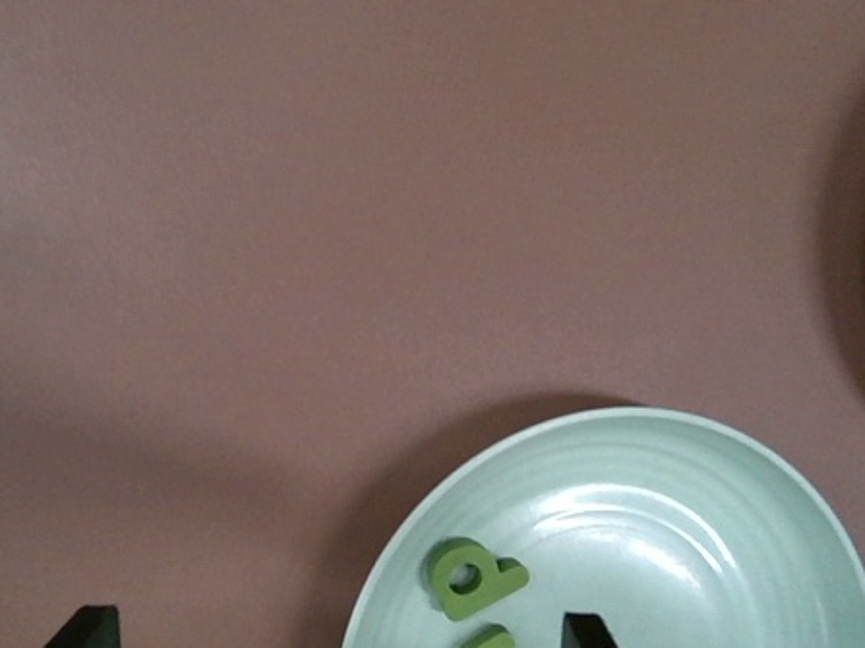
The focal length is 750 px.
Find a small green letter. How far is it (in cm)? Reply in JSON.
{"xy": [467, 579], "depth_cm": 26.4}
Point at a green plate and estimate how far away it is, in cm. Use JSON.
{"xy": [647, 519], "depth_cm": 27.5}
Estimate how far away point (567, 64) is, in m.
0.274
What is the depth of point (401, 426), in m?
0.266
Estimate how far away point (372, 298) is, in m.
0.264
